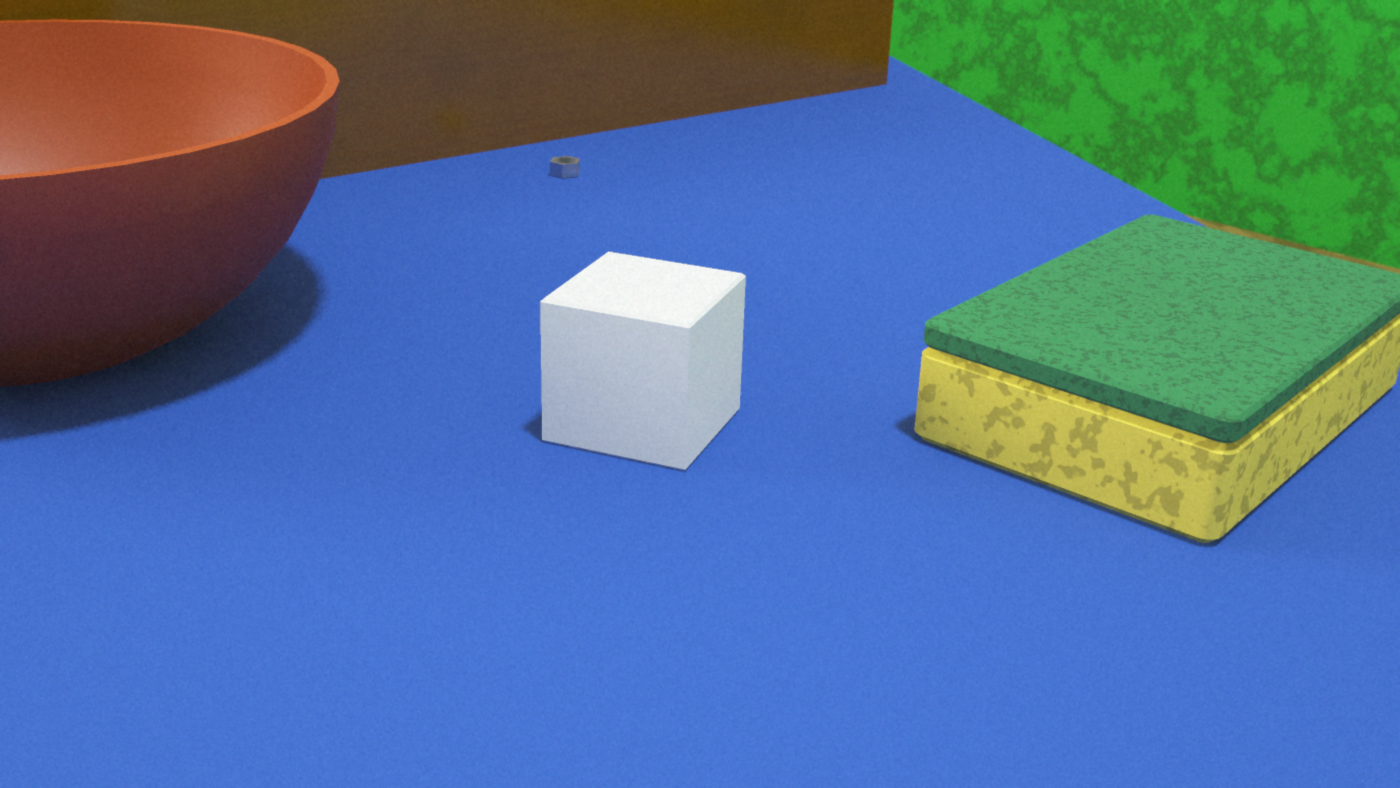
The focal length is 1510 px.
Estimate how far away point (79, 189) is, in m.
0.302
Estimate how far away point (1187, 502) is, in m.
0.302
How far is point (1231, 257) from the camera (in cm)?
37.7
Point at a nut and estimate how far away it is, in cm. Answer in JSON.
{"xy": [565, 167], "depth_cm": 51.9}
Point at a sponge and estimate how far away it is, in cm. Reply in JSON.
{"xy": [1162, 370], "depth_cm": 31.1}
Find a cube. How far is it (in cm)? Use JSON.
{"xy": [642, 358], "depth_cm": 31.9}
